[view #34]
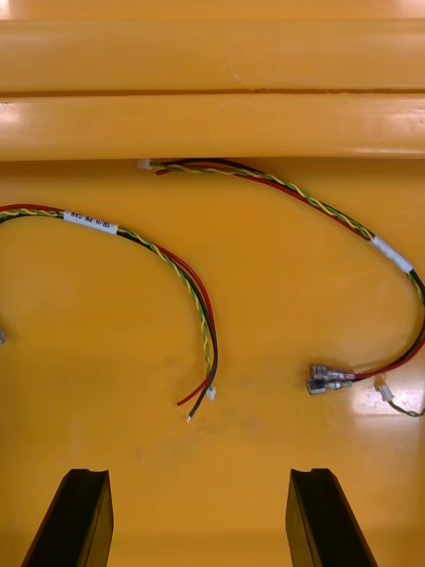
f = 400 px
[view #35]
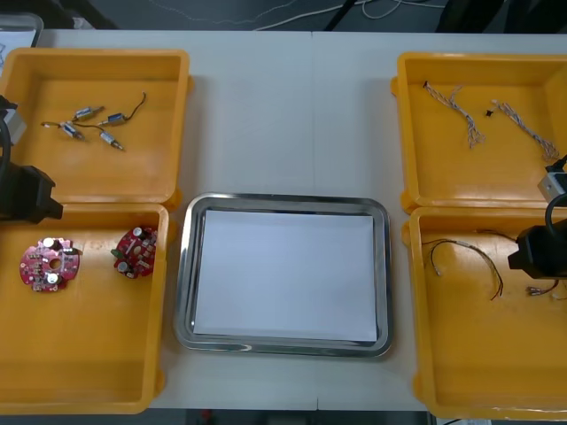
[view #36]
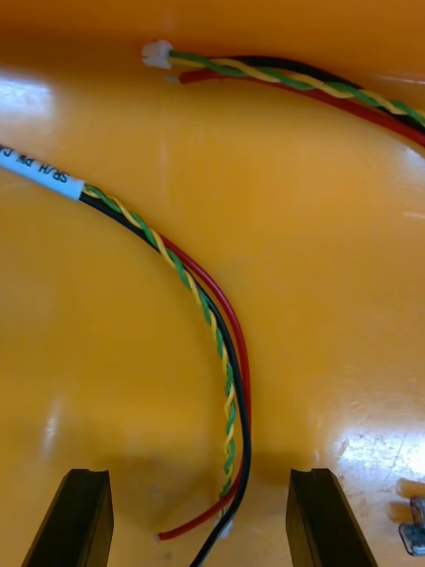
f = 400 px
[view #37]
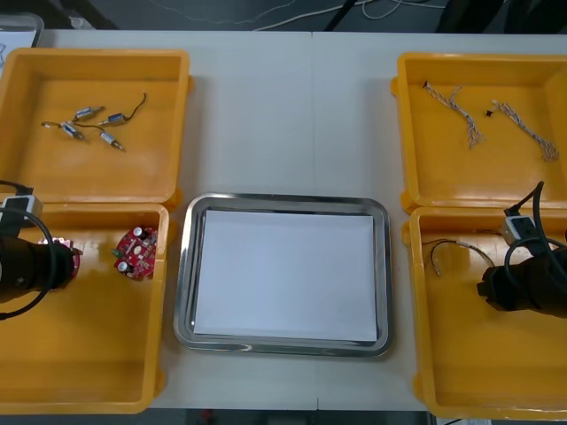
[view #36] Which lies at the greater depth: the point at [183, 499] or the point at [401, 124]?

The point at [183, 499]

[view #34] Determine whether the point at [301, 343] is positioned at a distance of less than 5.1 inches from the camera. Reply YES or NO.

NO

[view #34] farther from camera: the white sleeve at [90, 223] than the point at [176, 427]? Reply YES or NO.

NO

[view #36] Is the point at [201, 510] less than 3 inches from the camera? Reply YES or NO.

NO

